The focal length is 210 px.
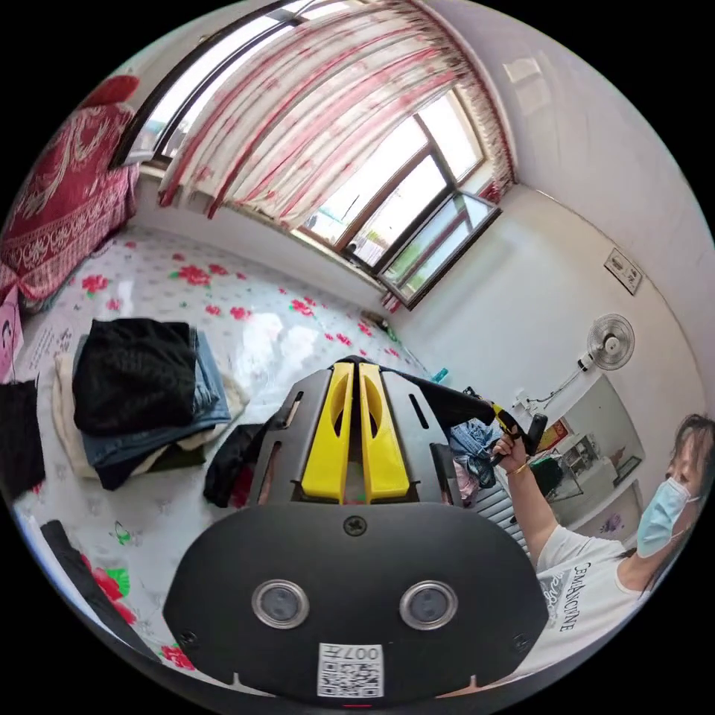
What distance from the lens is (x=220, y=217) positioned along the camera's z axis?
120.5 centimetres

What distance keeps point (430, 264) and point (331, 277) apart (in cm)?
129.4

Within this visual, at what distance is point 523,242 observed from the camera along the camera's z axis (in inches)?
71.64

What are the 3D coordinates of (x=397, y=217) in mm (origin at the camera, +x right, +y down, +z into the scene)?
(439, -1805, 2185)

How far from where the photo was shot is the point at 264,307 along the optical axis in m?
1.348

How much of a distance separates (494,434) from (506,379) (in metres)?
1.189

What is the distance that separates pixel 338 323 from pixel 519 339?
1.983 meters

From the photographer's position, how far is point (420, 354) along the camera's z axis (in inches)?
106.29

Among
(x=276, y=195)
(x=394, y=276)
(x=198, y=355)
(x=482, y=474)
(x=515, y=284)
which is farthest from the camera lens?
(x=394, y=276)

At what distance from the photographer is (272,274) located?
1.764m

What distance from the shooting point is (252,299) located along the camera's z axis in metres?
1.316

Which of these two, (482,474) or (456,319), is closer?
(482,474)

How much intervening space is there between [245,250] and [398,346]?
2.097m

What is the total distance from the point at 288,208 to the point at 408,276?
1.695 m

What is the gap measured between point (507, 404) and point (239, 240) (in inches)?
122.67

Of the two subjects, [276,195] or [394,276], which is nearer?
[276,195]

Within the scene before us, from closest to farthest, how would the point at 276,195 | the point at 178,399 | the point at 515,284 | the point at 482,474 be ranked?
the point at 178,399, the point at 482,474, the point at 276,195, the point at 515,284

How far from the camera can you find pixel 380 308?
283.8cm

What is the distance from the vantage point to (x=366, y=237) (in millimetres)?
2279

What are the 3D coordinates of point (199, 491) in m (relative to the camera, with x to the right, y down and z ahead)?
(-0.473, 0.372, 0.429)

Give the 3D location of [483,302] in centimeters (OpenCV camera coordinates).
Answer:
(145.5, -73.0, 218.6)

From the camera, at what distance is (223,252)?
1.425m

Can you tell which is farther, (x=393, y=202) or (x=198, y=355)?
(x=393, y=202)
